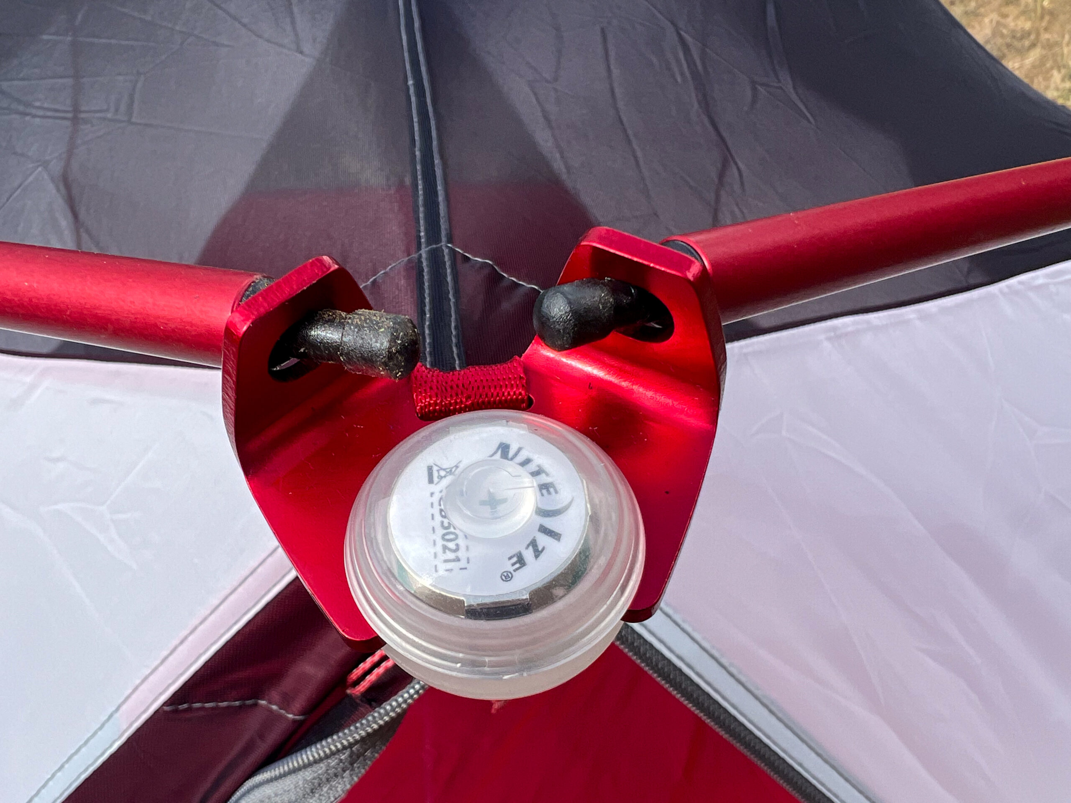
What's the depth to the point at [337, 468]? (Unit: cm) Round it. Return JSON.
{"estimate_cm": 12}
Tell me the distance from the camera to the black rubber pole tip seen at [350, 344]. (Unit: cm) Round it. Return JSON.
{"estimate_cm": 10}
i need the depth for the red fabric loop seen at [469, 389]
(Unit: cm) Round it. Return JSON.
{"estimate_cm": 12}
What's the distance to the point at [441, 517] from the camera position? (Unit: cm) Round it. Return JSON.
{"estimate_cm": 10}
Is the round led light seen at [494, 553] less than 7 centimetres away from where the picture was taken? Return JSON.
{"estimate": false}
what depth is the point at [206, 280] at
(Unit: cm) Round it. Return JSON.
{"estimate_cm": 11}
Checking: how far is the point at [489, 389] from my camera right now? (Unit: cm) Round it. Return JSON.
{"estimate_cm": 12}
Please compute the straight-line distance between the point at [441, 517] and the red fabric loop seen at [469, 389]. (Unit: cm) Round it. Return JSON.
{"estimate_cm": 2}
